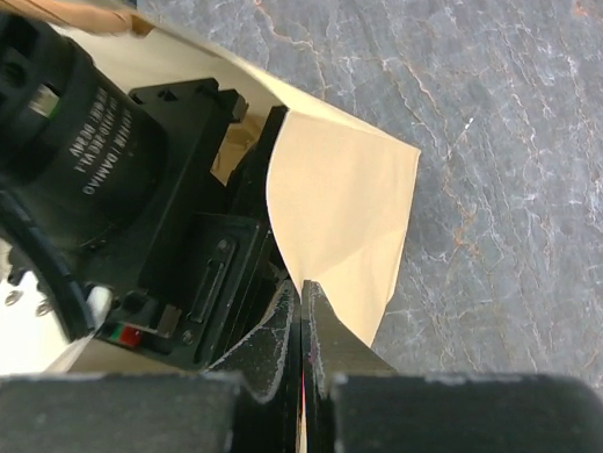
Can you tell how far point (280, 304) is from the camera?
Depth: 0.120 m.

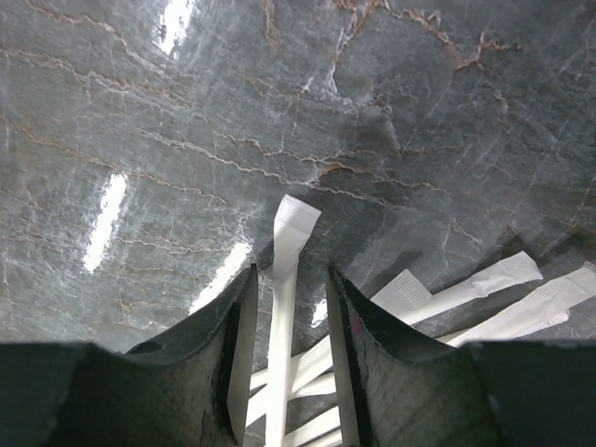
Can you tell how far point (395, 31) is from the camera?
Depth: 0.095 m.

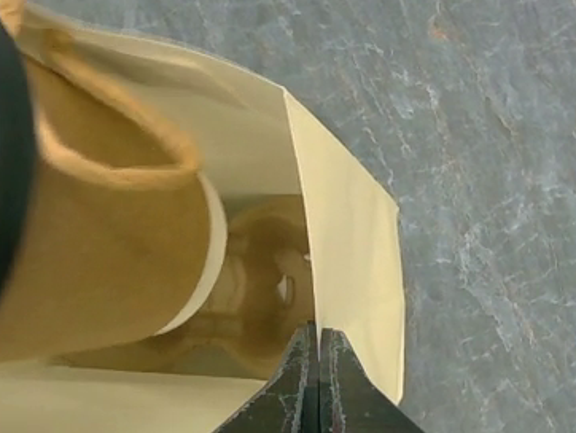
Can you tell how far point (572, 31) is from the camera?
Depth: 0.539 m.

